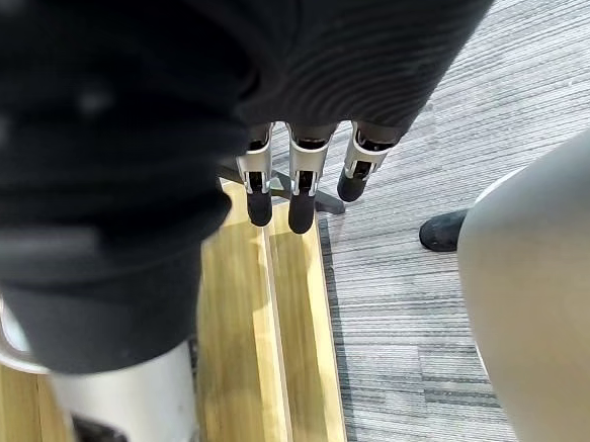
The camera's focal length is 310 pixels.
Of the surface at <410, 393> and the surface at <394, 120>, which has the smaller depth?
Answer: surface at <394, 120>
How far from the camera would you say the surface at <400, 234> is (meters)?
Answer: 0.559
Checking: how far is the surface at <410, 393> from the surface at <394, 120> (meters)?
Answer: 0.576
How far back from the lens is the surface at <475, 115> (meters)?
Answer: 0.521
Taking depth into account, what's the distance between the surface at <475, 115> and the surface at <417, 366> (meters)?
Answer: 0.434
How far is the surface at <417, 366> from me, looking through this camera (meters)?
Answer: 0.527
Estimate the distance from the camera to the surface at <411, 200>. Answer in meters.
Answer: 0.556
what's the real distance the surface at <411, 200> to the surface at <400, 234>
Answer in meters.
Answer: 0.062
